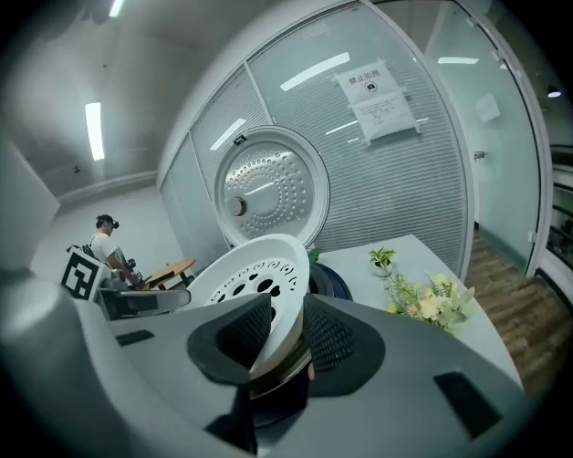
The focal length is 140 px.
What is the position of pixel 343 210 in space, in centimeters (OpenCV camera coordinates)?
(37.6, -12.2, 86.6)

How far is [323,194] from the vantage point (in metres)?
0.217

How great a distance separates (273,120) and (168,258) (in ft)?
11.270

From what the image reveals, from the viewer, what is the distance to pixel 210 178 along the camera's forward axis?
4.591 ft

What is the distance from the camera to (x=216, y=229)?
1662 millimetres

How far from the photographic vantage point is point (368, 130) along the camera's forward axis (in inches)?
24.20

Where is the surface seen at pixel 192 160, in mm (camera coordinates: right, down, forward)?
(-1239, -905, 1478)

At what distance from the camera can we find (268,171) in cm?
25.2

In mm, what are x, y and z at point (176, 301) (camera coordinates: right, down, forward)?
(-149, 100, 145)

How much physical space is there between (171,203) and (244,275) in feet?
10.282

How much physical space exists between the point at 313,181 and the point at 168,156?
2.877m

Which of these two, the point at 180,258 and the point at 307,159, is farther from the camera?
the point at 180,258

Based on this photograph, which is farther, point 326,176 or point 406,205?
point 406,205

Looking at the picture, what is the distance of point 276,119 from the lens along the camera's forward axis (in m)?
0.833

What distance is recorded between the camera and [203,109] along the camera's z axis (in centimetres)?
109.8

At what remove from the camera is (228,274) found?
8.69 inches

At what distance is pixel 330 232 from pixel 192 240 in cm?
236.8

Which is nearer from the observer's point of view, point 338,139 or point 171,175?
point 338,139

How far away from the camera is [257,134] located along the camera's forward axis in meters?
0.227

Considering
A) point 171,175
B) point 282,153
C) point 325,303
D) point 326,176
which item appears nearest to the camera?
point 325,303

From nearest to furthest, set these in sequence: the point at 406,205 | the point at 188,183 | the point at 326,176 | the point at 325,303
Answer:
the point at 325,303
the point at 326,176
the point at 406,205
the point at 188,183

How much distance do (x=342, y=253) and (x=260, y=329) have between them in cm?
61.5

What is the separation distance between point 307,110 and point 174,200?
2638mm
